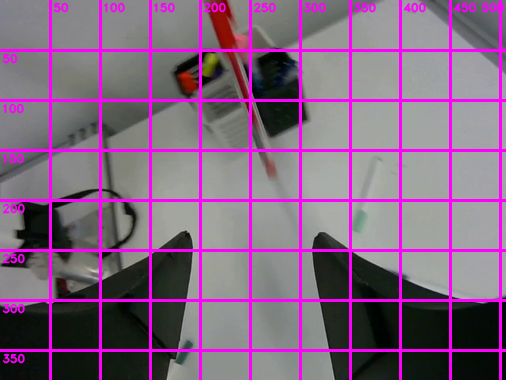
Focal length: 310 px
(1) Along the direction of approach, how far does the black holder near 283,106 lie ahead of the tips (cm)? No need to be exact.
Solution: 35 centimeters
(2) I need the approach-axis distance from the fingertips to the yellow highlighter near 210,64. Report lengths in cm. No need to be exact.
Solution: 42 centimeters
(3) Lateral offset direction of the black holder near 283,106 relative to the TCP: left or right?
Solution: Right
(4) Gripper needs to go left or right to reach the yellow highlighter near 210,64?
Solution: Left
